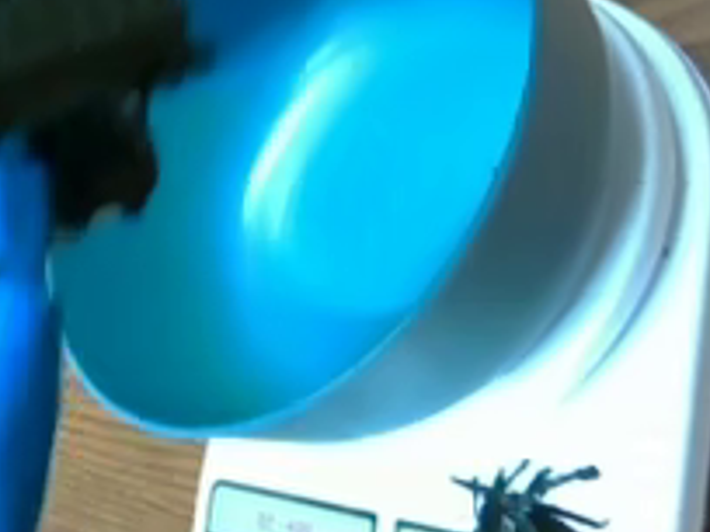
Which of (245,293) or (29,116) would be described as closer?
(29,116)

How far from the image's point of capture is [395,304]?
0.334 meters

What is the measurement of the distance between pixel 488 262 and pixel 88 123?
5.53 inches

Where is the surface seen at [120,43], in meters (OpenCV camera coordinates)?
(-0.020, -0.019, 0.095)

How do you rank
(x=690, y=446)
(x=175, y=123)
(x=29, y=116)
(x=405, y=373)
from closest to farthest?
(x=29, y=116), (x=405, y=373), (x=690, y=446), (x=175, y=123)

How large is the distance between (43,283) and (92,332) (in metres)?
0.223

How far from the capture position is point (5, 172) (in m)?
0.099

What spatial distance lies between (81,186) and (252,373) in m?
0.219

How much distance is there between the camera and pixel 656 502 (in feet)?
0.927

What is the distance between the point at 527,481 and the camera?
0.993ft

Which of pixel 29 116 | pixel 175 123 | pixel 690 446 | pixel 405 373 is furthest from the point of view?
pixel 175 123

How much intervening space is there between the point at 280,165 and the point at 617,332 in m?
0.120

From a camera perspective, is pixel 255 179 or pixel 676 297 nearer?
pixel 676 297

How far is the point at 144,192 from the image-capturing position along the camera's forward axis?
0.385 feet

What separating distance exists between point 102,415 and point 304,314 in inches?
5.47

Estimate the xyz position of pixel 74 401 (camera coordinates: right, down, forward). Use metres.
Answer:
(-0.115, 0.057, 0.463)

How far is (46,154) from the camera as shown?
108 millimetres

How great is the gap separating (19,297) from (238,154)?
275 mm

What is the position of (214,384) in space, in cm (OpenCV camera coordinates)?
(-4.0, 3.3, 31.9)

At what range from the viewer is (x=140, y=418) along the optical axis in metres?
0.280

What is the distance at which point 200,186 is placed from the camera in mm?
359

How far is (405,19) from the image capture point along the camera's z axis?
1.134 feet
